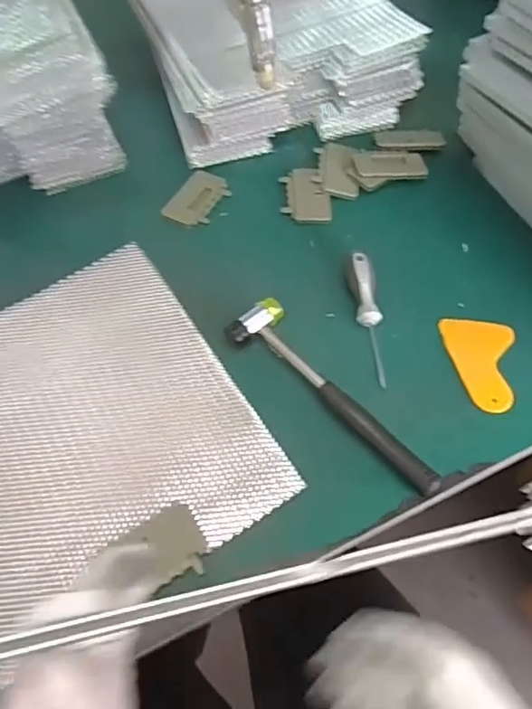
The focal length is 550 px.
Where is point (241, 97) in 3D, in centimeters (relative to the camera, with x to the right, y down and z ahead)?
(-2.8, -28.7, 61.7)

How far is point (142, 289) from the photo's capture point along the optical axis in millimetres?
579

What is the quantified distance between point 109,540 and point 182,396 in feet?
0.47

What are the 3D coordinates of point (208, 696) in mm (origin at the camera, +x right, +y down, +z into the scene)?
(-64, 384, 618)

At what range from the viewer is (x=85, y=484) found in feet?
1.59

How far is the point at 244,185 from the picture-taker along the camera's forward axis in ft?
2.20

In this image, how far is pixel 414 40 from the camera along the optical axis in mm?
647

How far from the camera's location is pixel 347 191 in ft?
2.16

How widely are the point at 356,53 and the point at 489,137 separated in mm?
181

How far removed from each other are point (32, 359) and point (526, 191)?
540mm

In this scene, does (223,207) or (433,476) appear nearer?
(433,476)

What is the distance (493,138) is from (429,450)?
378 millimetres

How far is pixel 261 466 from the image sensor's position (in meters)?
0.49

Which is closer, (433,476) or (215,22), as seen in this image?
(433,476)

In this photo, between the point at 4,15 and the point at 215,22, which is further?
the point at 215,22

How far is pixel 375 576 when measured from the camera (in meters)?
0.64

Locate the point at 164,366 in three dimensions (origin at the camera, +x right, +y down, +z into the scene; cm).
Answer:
(-10.1, 1.2, 54.6)

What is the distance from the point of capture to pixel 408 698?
375mm

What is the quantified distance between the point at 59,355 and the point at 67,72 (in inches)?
10.06

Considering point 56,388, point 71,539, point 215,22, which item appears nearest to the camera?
point 71,539

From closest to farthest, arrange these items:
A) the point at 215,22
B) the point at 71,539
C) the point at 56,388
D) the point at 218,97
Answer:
1. the point at 71,539
2. the point at 56,388
3. the point at 218,97
4. the point at 215,22

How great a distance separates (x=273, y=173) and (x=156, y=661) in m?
0.59

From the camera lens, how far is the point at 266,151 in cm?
70.2
